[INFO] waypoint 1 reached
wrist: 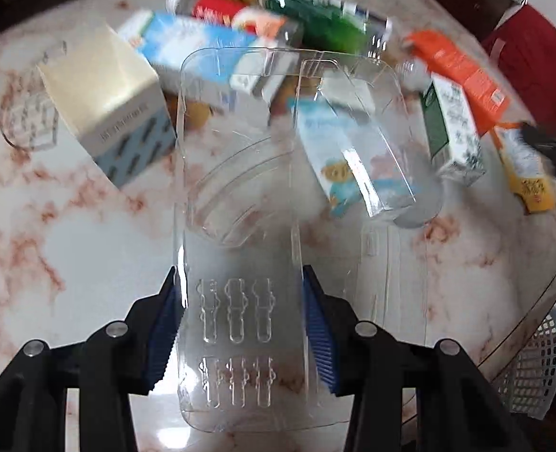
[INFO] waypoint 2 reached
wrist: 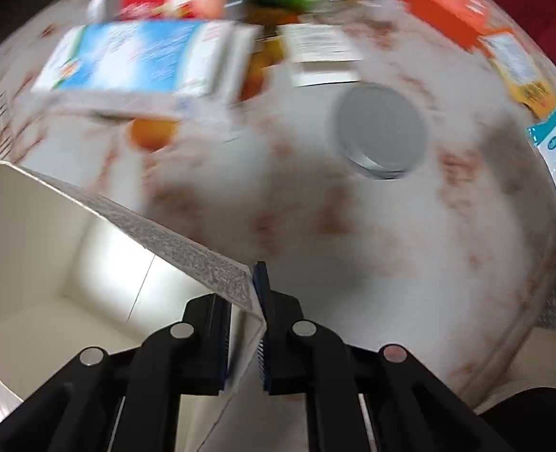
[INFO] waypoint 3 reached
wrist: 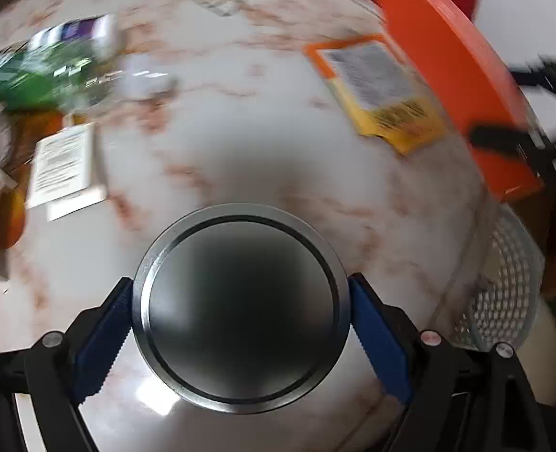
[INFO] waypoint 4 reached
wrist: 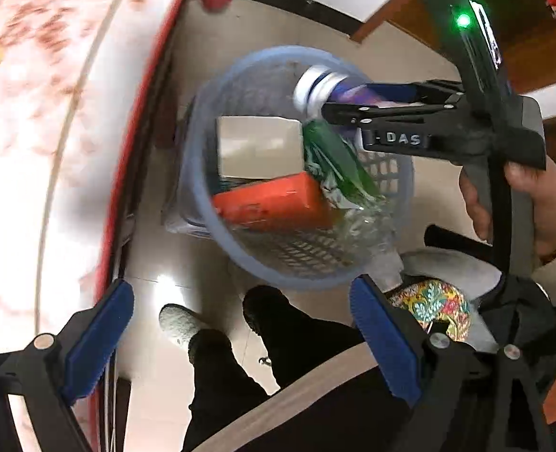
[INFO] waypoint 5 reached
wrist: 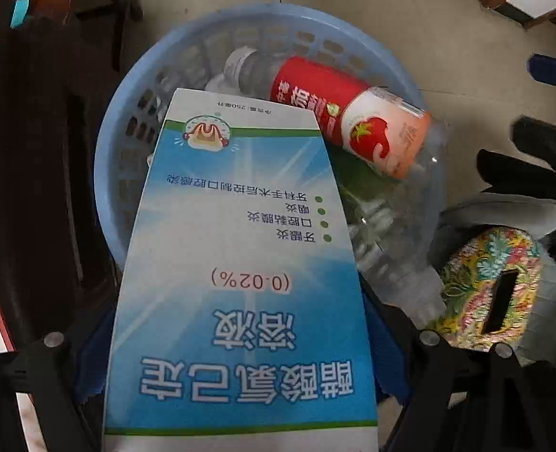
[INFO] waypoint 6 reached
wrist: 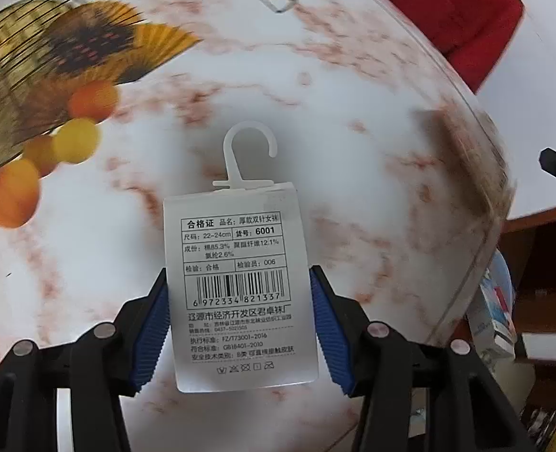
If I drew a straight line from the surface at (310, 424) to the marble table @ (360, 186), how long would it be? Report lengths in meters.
0.21
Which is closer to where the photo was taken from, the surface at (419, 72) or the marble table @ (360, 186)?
marble table @ (360, 186)
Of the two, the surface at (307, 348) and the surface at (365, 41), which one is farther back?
surface at (365, 41)
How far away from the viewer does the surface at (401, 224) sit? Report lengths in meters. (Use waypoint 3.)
0.26
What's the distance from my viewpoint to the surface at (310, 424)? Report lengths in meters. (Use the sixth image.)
0.21
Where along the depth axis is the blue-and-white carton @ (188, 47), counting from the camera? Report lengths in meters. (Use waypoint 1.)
0.25
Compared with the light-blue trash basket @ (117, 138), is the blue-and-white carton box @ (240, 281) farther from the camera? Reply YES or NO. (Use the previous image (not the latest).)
NO.
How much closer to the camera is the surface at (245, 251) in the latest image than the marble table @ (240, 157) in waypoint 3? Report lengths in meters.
0.13
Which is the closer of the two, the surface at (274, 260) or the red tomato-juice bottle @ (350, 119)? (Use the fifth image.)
surface at (274, 260)
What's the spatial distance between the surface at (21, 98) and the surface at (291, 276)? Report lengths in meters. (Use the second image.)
0.36
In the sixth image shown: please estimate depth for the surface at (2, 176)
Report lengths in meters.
0.16
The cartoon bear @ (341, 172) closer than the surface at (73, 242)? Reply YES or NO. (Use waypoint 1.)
NO.
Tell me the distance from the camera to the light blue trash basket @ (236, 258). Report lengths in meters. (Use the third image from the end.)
0.26
